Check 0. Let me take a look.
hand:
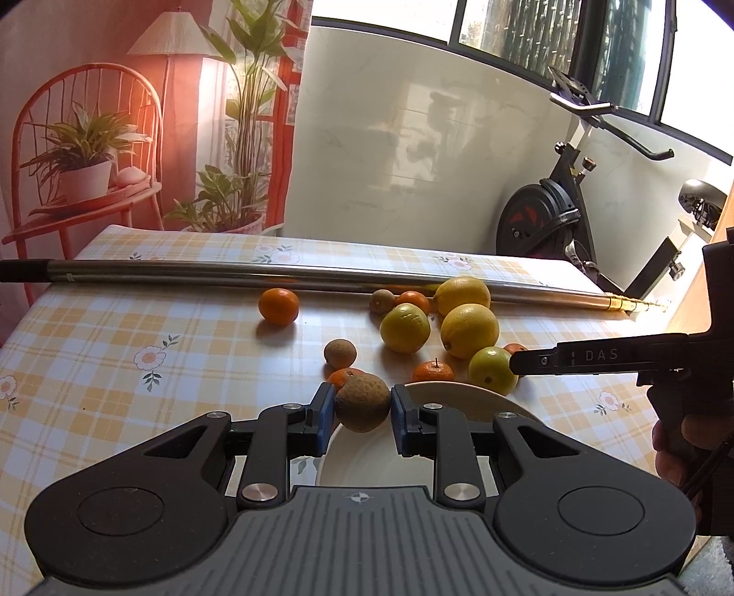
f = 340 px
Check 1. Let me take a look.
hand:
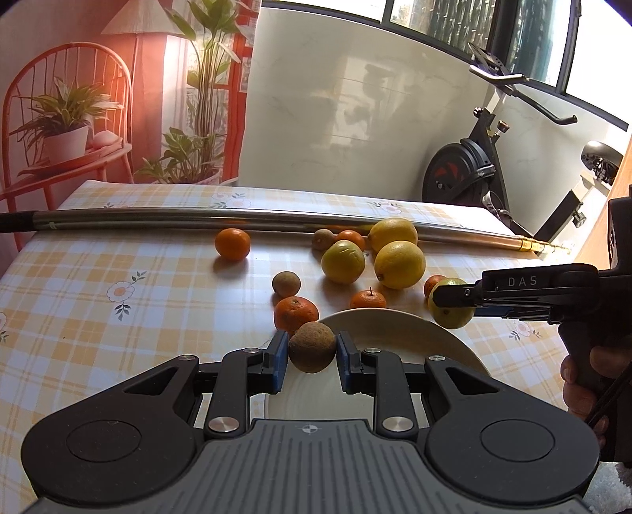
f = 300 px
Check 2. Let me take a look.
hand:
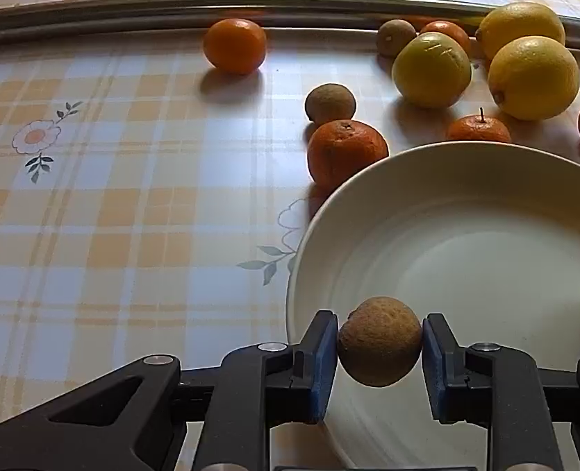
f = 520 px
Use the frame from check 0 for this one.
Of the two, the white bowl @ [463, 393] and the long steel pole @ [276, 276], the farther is the long steel pole.
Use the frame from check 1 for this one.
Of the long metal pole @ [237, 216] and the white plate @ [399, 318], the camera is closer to the white plate.
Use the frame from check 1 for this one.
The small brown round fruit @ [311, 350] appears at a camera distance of 5 inches.
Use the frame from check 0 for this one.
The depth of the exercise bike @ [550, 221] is 44 inches.
